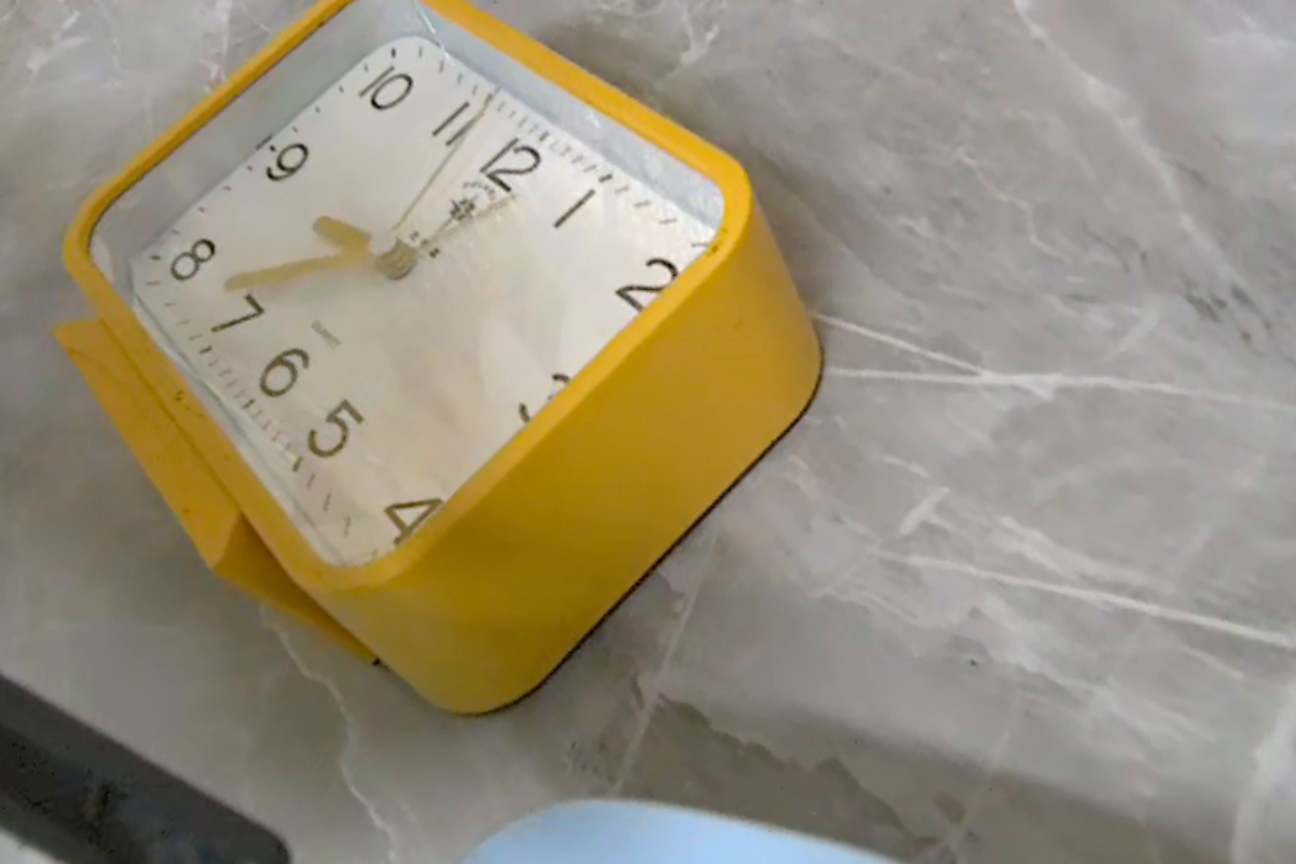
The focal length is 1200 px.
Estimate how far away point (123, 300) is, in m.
0.239
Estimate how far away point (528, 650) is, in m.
0.202
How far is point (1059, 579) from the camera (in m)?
0.192
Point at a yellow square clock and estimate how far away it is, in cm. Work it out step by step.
Location: (450, 344)
Endpoints: (203, 554), (644, 106)
Size in pixels = sqrt((644 - 203)**2 + (554 - 106)**2) = 629 px
Real size ~ 10.5 cm
Distance = focal length * real size / size in pixels = 1200 * 10.5 / 629 = 20.0 cm
